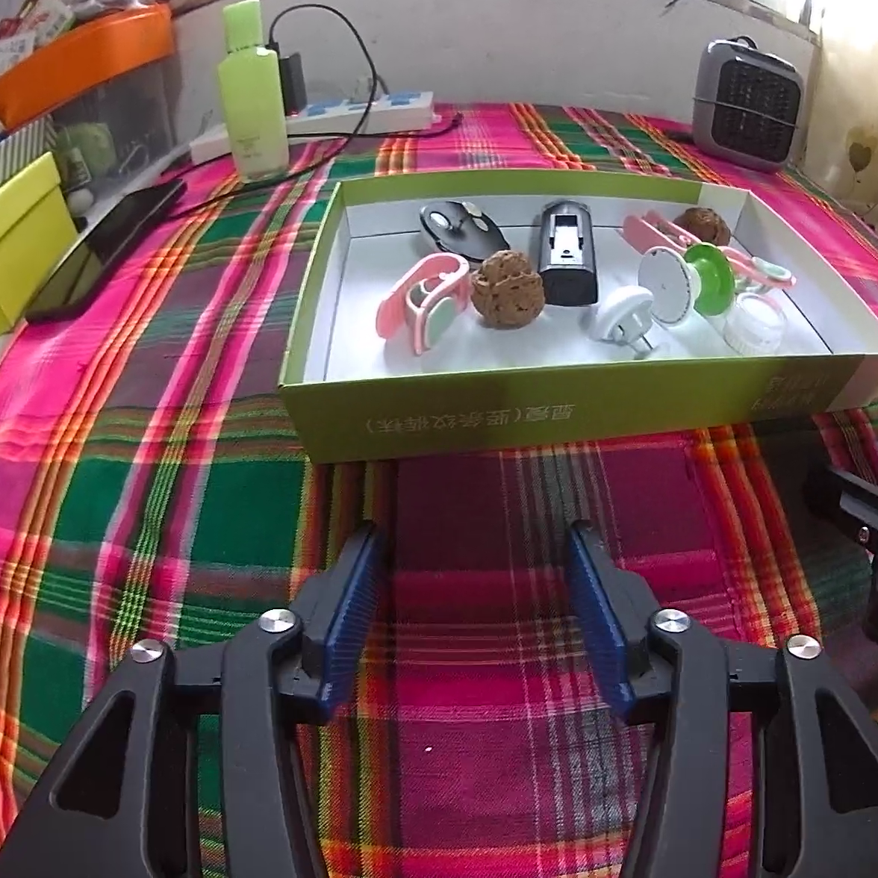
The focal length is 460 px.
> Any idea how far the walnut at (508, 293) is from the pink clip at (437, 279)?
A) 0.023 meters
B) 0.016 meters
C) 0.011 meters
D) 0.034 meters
D
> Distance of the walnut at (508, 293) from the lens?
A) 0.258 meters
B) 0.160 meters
B
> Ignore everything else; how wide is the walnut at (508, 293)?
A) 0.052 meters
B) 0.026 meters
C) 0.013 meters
B
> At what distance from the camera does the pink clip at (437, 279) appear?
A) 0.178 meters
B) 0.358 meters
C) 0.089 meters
A
